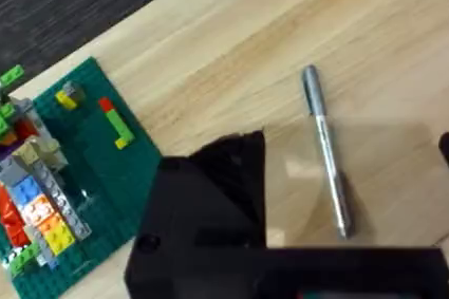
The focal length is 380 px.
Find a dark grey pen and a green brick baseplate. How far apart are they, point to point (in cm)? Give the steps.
Dark grey pen: pixel (310, 75), depth ≈ 32.6 cm
Green brick baseplate: pixel (108, 173), depth ≈ 33.2 cm
Offset in the image plane ≈ 19.3 cm
Depth offset = 33.2 - 32.6 = 0.6 cm
Straight-line distance = √(offset in the image plane² + depth offset²) = √(19.3² + 0.6²) = 19.3 cm
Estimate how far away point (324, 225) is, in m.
0.31
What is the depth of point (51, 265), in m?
0.29
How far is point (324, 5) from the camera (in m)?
0.35
